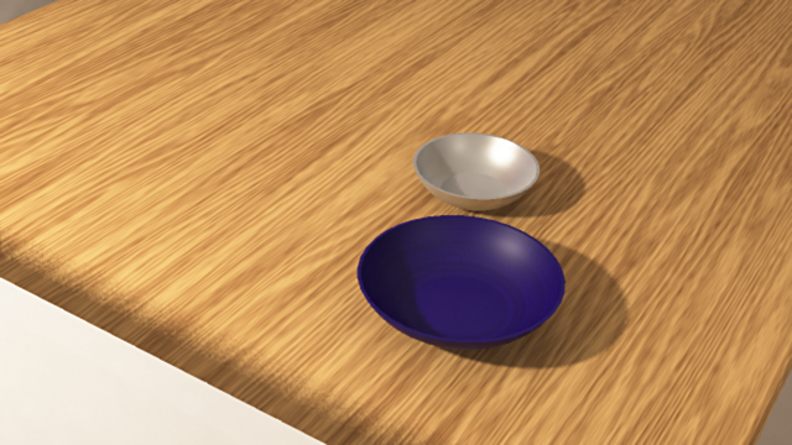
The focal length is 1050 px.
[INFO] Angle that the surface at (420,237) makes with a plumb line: 39 deg
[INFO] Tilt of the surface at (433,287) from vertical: 90 deg
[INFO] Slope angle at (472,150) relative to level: 53 deg
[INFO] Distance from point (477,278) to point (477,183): 155 mm
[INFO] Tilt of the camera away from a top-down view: 55 deg
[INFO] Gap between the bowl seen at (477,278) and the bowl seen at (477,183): 36 mm
